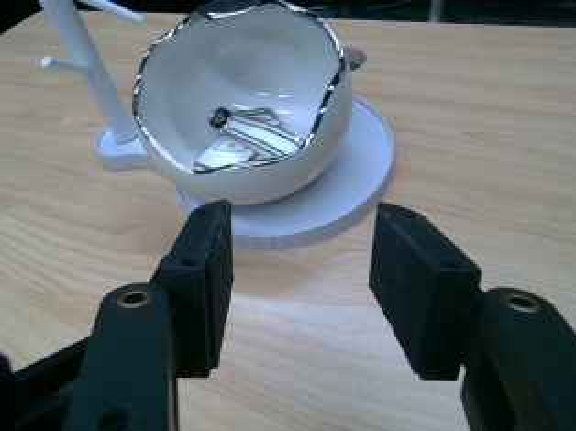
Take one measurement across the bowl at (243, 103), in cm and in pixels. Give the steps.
True span ≈ 13.1 cm
Edges: (132, 102), (351, 102)
Span in pixels = 351 - 132 = 219 px
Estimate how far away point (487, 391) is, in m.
0.068
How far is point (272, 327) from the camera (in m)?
0.230
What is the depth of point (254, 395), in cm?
20.8
